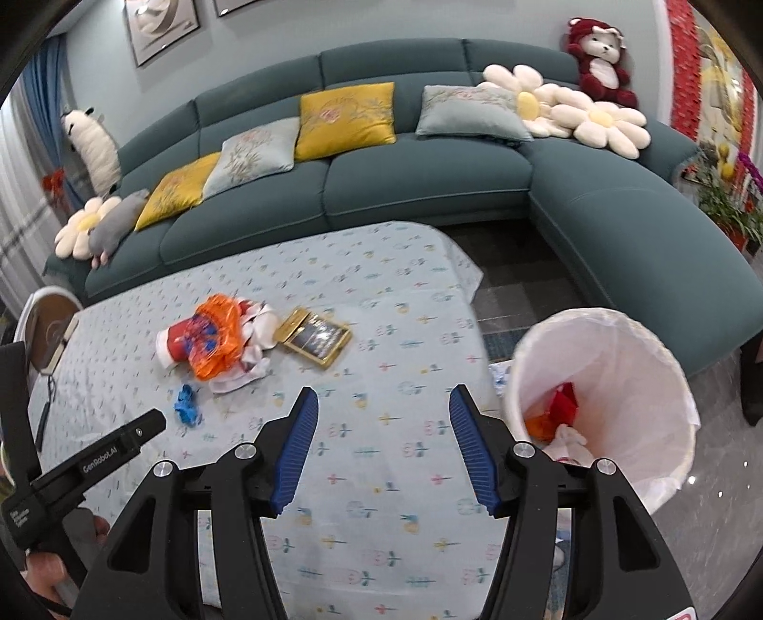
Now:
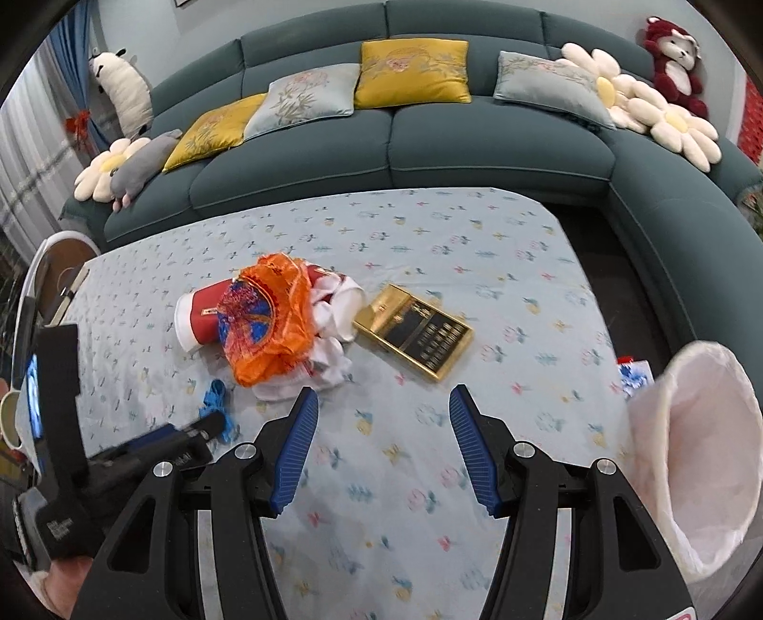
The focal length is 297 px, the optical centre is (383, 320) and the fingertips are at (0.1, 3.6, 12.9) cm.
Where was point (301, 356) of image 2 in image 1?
[235, 358]
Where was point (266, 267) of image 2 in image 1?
[212, 303]
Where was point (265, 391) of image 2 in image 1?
[217, 387]
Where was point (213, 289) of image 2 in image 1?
[182, 324]
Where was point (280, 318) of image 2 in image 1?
[223, 335]
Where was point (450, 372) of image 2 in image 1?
[335, 361]
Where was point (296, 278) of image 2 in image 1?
[231, 307]
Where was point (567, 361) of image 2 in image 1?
[428, 343]
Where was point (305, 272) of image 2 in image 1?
[237, 304]
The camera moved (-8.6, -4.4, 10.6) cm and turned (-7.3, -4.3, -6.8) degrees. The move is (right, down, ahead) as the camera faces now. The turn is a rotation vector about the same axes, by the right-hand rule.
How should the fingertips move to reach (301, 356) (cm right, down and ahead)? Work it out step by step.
Match in image 1: (235, 358)
Lens distortion: small
Corrected for the turn = (235, 358) rotated by (7.3, 4.3, 6.8) degrees = (261, 304)
Shift in y = 304 - 356 = -52 px
Pixels from centre = 304 - 320 = -16 px
Depth = (focal length * move down - pixels from centre * move ahead) / shift = (297 * (-4.4) - (-16) * 10.6) / (-52) = (-1306.8 - (-169.6)) / (-52) = -1137.2 / (-52) = 21.9 cm
Right of the camera: about -6.2 cm
Down from the camera: about 2.7 cm
Offset = (right, down, depth) - fingertips = (-6.2, 2.7, 21.9) - (0.1, 3.6, 12.9) = (-6.3, -0.9, 9.0) cm
Between the fingers? no
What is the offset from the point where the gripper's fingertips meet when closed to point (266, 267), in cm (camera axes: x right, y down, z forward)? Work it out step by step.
Match in image 1: (212, 303)
Lens distortion: too large to triangulate
Depth by eye: about 22.5 cm
Right of the camera: about -9.5 cm
Down from the camera: about -4.4 cm
Offset = (right, down, depth) - fingertips = (-9.5, -4.4, 22.5) - (0.1, 3.6, 12.9) = (-9.6, -8.0, 9.6) cm
Between the fingers? no
